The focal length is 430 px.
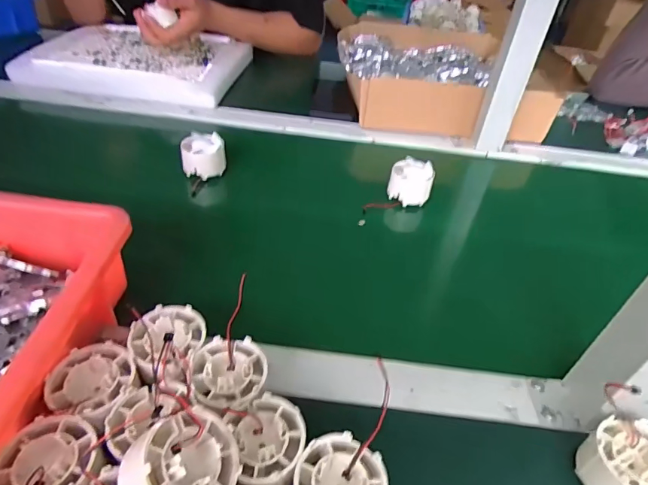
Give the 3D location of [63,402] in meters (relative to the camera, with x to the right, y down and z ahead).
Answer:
(-0.165, 0.101, 0.269)

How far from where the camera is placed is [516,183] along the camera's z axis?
0.69 meters

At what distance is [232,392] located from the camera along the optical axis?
280 millimetres

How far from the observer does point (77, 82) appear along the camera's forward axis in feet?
2.28

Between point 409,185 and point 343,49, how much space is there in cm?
46.3

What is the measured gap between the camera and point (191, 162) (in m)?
0.53

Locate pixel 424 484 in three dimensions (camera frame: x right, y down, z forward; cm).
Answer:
(7.1, 17.2, 29.9)

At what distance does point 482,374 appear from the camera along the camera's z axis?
34.2 centimetres

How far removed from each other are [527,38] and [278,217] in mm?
475

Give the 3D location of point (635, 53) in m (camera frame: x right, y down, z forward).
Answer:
(0.613, -0.372, 0.841)

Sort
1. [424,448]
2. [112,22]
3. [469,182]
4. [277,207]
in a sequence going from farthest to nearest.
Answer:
[112,22], [277,207], [469,182], [424,448]

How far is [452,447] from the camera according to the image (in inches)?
12.07

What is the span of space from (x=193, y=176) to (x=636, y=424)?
1.616ft

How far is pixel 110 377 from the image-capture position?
27.3 cm

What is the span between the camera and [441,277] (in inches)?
32.36

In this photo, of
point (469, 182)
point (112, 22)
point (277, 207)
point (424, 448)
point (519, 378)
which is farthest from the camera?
point (112, 22)

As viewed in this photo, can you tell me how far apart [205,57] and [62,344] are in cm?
65.3

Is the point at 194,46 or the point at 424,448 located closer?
the point at 424,448

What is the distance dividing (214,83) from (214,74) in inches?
0.97

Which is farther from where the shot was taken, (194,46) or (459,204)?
(194,46)

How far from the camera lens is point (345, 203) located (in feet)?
2.74

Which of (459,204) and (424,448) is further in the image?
(459,204)

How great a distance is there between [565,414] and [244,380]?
0.791 ft
